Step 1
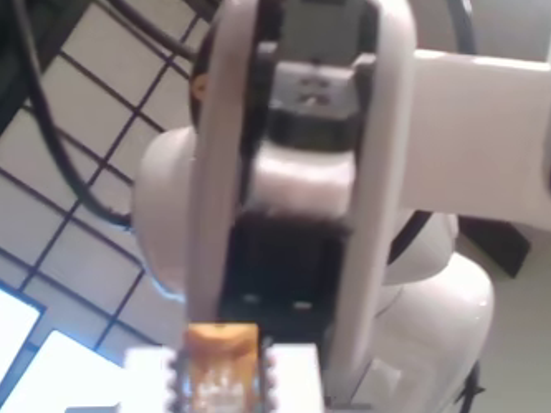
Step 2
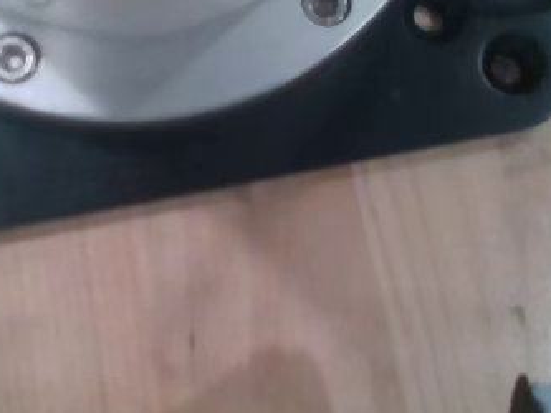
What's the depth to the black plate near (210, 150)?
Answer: 0.18 meters.
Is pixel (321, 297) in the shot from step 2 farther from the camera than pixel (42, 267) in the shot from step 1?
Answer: No.
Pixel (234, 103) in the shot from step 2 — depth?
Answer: 0.17 meters.
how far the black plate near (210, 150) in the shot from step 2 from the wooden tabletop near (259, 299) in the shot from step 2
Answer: 0.03 meters.
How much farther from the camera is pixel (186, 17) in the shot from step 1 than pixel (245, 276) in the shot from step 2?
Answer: 3.35 meters.
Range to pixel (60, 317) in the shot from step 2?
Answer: 0.18 meters.
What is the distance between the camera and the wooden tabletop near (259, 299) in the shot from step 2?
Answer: 0.18 meters.
